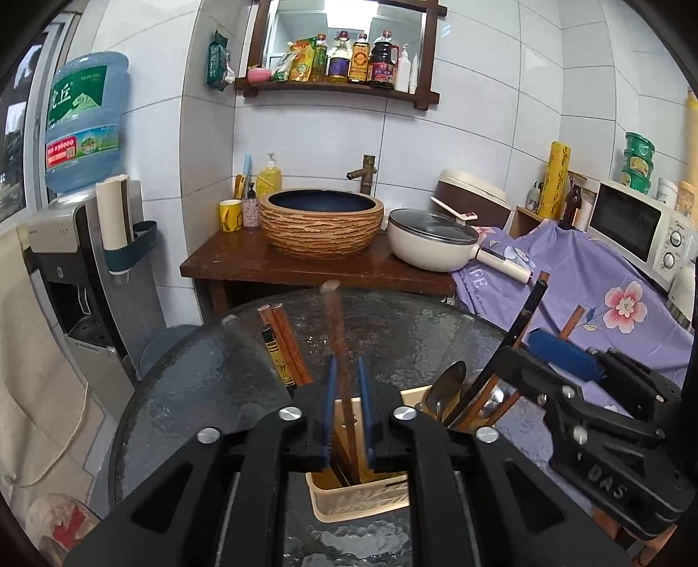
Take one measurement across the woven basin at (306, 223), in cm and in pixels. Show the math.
Real span ≈ 34.0 cm
Opposite edges: (261, 220), (379, 227)
Apparent span = √((379 − 261)² + (227 − 220)²) = 118 px
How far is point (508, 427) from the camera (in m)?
0.326
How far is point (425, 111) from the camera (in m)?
0.851
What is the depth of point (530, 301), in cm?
15.3
